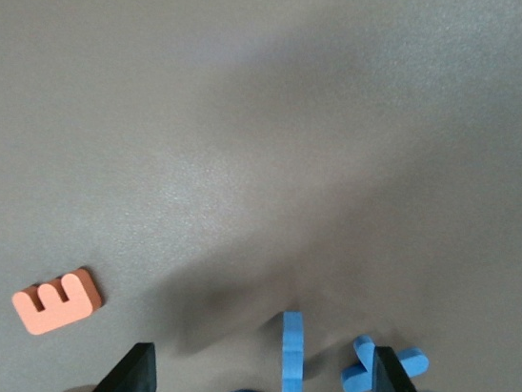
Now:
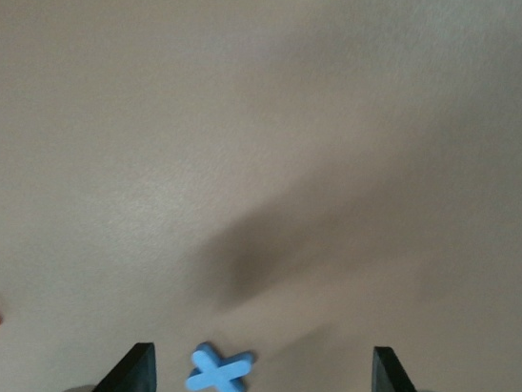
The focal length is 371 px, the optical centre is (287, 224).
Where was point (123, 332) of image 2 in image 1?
[263, 319]
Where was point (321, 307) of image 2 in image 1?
[513, 291]
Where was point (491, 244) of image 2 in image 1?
out of view
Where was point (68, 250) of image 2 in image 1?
[208, 211]
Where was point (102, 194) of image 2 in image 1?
[265, 140]
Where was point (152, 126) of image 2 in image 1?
[342, 58]
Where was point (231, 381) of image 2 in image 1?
hidden
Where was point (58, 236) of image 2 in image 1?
[199, 192]
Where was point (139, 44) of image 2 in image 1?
out of view
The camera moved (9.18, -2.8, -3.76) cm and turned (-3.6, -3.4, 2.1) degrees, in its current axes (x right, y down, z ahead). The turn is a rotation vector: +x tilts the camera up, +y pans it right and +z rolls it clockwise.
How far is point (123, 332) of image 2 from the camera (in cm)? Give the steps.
In image 1: (263, 319)
Lens distortion: small
With the camera's turn undone = (263, 319) rotated by (3.6, 3.4, -2.1) degrees = (288, 295)
Parallax in x = 288 - 123 = 165 px
Pixels from centre = 288 - 287 = 1 px
Depth = (focal length * move right - pixels from centre * move ahead) / parallax = (371 * 9.18 - 1 * (-3.76)) / 165 = (3405.78 - (-3.76)) / 165 = 3409.54 / 165 = 20.7 cm
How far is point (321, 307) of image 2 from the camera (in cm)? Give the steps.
In image 1: (513, 291)
Lens distortion: small
With the camera's turn undone = (513, 291) rotated by (3.6, 3.4, -2.1) degrees = (544, 260)
Parallax in x = 544 - 321 = 223 px
Pixels from centre = 544 - 287 = 257 px
Depth = (focal length * move right - pixels from centre * move ahead) / parallax = (371 * 9.18 - 257 * (-3.76)) / 223 = (3405.78 - (-966.32)) / 223 = 4372.1 / 223 = 19.6 cm
